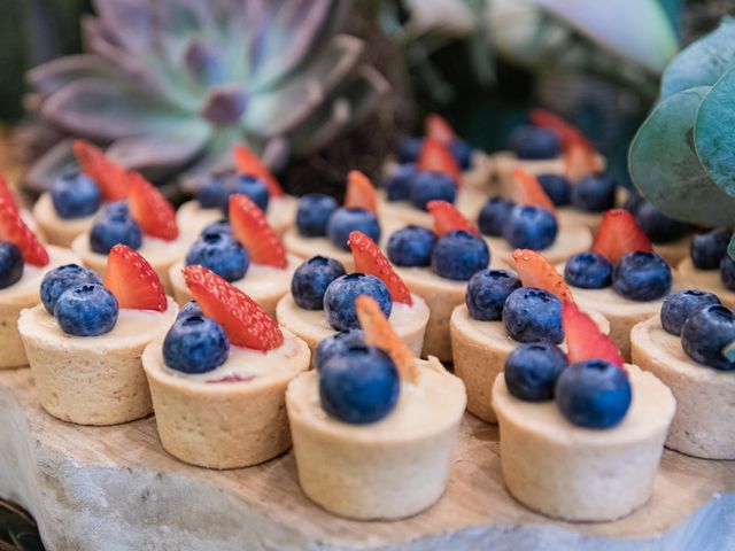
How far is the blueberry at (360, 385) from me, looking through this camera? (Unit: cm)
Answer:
32.2 cm
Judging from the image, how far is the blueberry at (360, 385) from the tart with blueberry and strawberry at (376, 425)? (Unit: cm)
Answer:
1.2 cm
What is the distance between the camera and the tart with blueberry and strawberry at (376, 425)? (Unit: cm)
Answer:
32.9 cm
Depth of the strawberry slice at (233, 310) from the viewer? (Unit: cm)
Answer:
35.5 cm
